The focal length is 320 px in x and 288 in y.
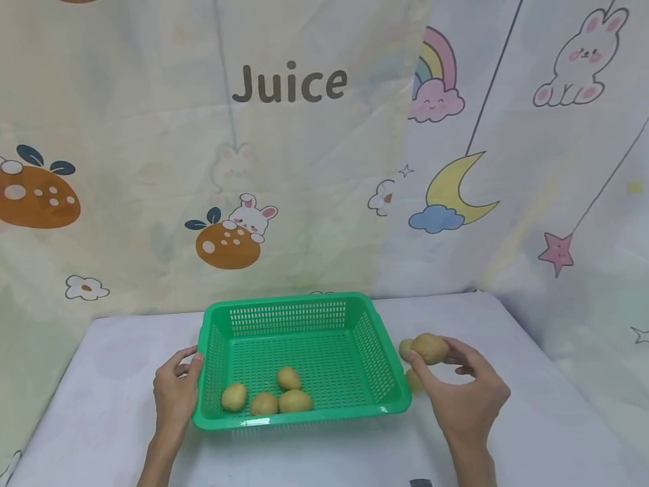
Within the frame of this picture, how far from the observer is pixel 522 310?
0.797 metres

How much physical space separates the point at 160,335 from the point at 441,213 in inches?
26.94

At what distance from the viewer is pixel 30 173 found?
1.411 feet

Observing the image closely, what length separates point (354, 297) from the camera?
687 millimetres

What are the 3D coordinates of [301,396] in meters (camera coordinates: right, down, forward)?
(-0.041, 0.302, 0.560)

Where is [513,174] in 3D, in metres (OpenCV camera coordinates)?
(0.351, -0.144, 0.652)

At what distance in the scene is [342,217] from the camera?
2.122 ft

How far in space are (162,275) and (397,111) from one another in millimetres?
584

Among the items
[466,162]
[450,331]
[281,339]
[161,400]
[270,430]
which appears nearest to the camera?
[161,400]

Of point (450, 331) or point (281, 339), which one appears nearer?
point (281, 339)

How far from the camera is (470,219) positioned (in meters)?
0.702

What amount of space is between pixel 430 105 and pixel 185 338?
0.710 metres

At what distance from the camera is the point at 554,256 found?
72.2 centimetres

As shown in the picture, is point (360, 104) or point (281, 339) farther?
point (281, 339)

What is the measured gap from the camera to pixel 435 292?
87.8 centimetres

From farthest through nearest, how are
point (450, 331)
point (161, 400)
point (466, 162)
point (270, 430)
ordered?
point (450, 331) > point (466, 162) > point (270, 430) > point (161, 400)

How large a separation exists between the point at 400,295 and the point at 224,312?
0.463 metres

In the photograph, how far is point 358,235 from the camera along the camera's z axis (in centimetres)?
69.4

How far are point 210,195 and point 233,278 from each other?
23.2 centimetres

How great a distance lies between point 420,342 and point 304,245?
0.975 feet

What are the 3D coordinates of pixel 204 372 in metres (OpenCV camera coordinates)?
(-0.206, 0.247, 0.521)

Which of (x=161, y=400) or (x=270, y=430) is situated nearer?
(x=161, y=400)

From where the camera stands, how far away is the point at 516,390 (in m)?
0.711
